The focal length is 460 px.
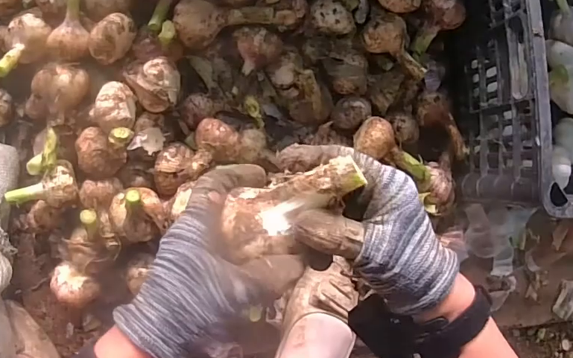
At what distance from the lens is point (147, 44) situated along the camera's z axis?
0.449 meters

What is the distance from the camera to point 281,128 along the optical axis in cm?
52.4

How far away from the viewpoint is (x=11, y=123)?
1.546 feet

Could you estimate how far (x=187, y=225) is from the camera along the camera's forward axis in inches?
10.39

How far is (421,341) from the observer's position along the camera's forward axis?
28.6 centimetres

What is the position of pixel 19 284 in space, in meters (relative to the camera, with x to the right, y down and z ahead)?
(-0.326, 0.122, 0.483)

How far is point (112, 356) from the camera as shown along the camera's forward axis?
23.2 cm

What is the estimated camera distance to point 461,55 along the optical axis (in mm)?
517

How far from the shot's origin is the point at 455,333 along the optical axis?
28.2 cm

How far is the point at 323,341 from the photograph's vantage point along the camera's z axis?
0.468m
